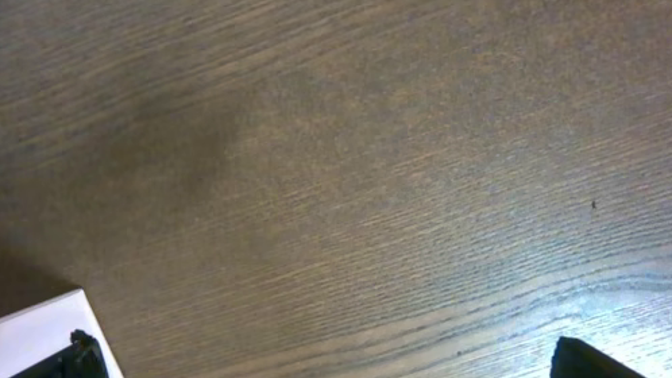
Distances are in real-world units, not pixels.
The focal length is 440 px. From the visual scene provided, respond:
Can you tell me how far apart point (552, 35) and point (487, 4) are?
0.036m

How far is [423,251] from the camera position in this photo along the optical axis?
8.88 inches

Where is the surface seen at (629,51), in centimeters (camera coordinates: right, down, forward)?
(14.6, -6.8, 22.5)

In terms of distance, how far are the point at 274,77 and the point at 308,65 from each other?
1.8cm

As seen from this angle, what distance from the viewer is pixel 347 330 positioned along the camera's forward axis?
226 mm

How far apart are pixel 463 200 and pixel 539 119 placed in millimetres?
55

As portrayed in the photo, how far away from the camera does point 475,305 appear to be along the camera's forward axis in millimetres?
226

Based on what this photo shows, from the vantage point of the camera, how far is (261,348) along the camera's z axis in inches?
8.90

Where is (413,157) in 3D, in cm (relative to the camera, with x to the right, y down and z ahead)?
(3.9, -1.6, 22.6)

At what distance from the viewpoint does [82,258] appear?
22.6 centimetres

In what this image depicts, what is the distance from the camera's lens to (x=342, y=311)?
0.226 m

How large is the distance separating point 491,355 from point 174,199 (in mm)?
184

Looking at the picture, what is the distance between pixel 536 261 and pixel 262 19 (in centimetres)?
18.7

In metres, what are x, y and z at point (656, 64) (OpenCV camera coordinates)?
(0.159, -0.062, 0.225)

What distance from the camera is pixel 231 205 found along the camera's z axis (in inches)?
8.90

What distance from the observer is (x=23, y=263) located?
227 millimetres

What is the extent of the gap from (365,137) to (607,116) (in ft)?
0.400

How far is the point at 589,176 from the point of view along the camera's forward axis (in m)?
0.225
